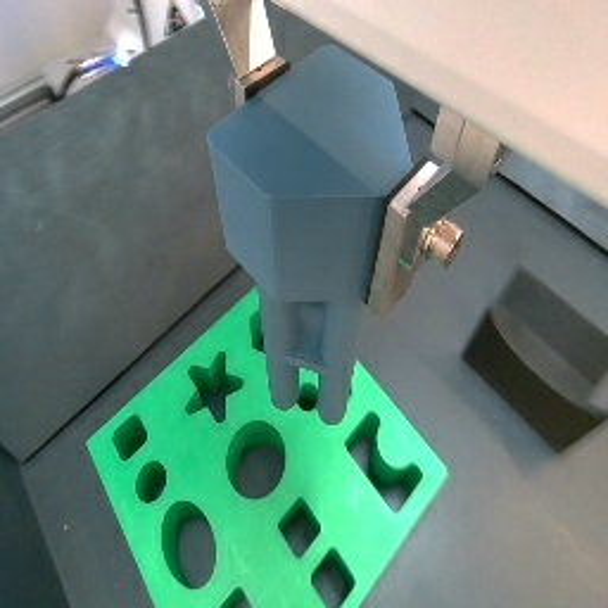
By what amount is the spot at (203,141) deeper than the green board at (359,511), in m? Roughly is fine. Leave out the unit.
0.13
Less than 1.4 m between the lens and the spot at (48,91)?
yes
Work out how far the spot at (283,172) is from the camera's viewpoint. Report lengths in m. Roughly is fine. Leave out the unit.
0.12
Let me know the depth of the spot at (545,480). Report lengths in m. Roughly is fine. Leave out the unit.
0.36
